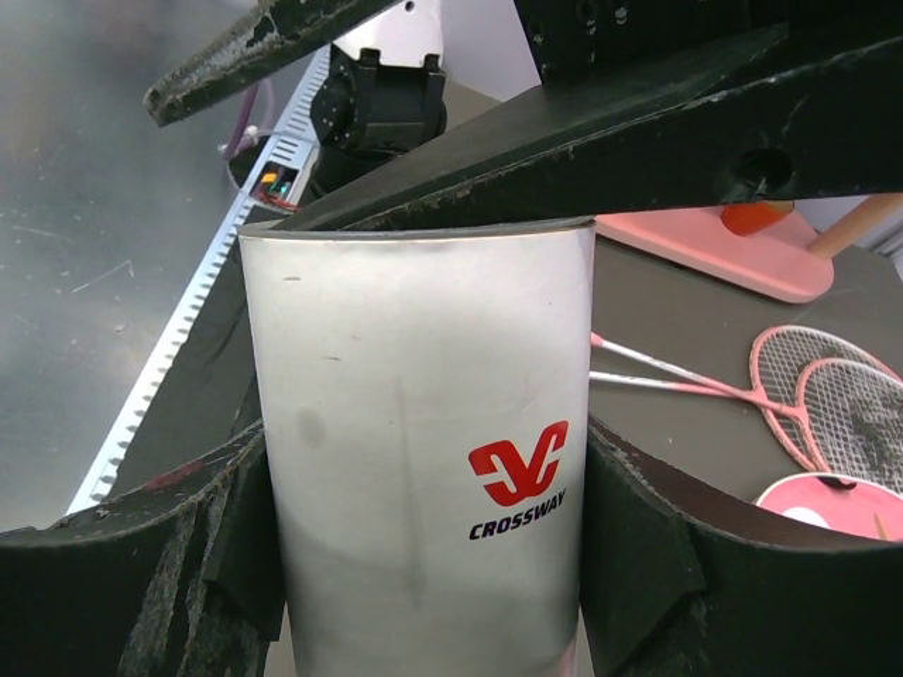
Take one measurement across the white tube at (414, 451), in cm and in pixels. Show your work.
Real size ≈ 5.5 cm
Opposite edges: (270, 455), (584, 448)
Apparent size = √((584 − 270)² + (455 − 448)²) = 314 px
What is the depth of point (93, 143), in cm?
44.5
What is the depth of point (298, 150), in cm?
51.9
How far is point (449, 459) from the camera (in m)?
0.081
